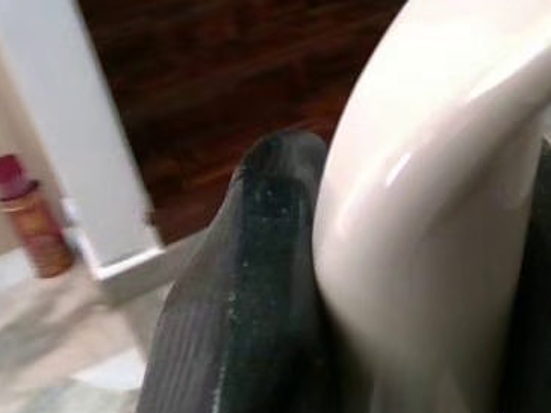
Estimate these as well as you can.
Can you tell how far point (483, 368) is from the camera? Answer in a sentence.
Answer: Point (483, 368) sits 67 millimeters from the camera.
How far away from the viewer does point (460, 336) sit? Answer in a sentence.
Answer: Point (460, 336) has a depth from the camera of 63 millimeters.
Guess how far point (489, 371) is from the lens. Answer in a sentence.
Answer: Relative to the camera, point (489, 371) sits at a depth of 68 millimeters.
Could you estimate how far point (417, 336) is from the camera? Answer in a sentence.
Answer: The range from the camera to point (417, 336) is 62 millimeters.
